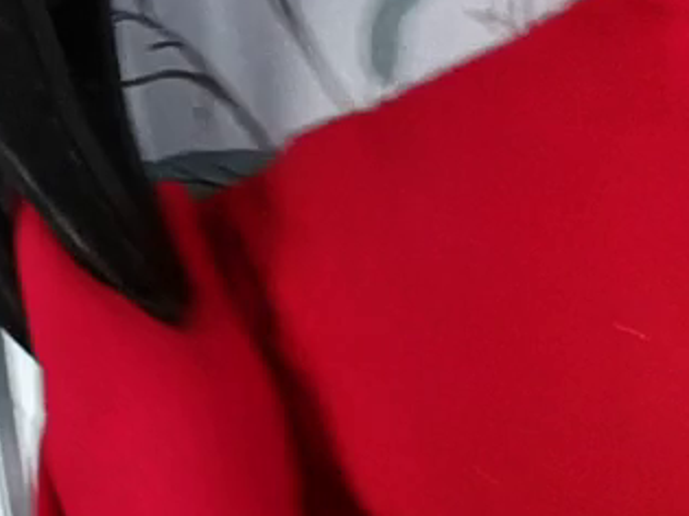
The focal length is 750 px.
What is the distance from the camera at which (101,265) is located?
0.095 m

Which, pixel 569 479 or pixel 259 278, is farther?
pixel 259 278

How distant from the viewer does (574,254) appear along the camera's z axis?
101 millimetres

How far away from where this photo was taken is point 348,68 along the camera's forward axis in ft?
0.418

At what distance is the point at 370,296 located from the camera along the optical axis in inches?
4.31

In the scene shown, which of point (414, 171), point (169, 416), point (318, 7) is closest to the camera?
point (169, 416)

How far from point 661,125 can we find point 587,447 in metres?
0.045

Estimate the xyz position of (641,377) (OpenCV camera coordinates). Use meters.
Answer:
(0.040, 0.016, 0.094)

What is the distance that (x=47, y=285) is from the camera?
0.310ft

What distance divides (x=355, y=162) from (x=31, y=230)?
0.164 feet

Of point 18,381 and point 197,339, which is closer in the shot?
point 197,339

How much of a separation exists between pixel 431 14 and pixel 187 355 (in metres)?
0.071

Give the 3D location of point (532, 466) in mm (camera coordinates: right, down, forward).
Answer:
(26, 28, 96)

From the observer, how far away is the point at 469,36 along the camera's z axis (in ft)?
0.395

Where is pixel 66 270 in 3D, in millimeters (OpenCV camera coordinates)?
(-37, 2, 95)

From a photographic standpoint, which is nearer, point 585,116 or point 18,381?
point 585,116

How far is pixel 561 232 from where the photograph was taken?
0.335 feet

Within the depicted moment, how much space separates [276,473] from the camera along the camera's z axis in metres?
0.094

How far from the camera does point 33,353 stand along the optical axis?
96 mm

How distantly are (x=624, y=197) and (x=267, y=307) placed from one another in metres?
0.055

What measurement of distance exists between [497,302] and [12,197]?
0.231ft

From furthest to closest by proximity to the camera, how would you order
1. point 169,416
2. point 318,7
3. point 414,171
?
point 318,7
point 414,171
point 169,416
